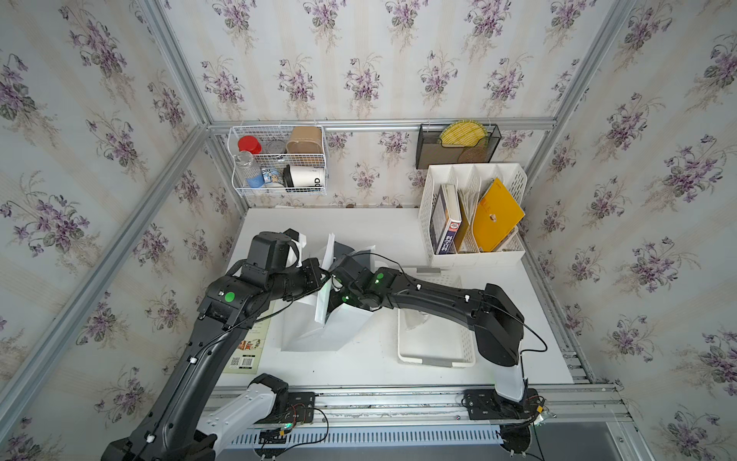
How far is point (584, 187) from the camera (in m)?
0.890
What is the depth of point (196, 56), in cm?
81.7
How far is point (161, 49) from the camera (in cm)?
76.0
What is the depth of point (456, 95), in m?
0.919
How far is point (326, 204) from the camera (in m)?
1.258
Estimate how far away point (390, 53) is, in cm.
82.7
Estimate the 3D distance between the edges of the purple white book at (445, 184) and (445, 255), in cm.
24.2
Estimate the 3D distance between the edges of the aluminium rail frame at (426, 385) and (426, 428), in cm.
9.8
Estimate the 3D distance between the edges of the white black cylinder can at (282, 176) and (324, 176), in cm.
13.7
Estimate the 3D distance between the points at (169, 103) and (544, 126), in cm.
118.5
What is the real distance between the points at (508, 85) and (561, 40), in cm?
16.3
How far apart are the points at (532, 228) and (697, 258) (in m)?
0.544
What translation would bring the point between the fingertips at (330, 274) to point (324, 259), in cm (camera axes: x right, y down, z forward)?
-1.5, -3.3, 0.5
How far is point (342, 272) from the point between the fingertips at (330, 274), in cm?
4.8
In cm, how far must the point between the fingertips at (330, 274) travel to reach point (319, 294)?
6.7
